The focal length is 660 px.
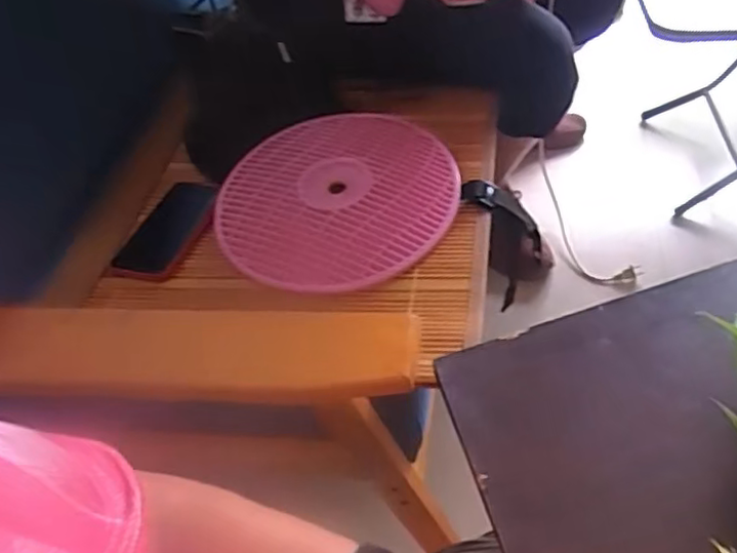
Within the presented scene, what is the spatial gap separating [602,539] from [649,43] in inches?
47.94

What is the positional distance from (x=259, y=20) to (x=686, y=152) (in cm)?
99.4

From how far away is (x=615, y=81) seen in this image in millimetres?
1375

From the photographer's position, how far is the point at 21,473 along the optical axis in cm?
26.0

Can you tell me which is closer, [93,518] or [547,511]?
[93,518]

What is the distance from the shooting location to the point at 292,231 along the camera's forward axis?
0.733 meters

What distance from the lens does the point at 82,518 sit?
27.8cm

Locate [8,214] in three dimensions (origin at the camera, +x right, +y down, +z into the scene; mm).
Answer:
(-634, -112, 1363)

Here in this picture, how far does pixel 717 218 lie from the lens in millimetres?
1235

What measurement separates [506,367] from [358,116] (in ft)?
1.586

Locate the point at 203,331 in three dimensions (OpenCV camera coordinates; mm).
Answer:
(-113, 40, 509)

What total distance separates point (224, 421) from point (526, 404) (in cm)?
34.9

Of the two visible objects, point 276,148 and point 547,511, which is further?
point 276,148

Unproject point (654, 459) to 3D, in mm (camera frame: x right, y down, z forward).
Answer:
(176, 113, 382)

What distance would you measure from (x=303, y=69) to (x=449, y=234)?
1.192ft

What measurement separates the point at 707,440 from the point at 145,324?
402 mm

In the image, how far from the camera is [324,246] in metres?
0.707

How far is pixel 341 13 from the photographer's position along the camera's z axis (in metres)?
0.885

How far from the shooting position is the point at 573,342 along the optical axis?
17.65 inches

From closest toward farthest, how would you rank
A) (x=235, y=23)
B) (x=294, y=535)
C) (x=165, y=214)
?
(x=294, y=535) < (x=165, y=214) < (x=235, y=23)

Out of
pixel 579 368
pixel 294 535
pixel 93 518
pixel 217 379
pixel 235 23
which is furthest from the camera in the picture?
pixel 235 23

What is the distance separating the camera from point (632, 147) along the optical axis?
4.781 feet
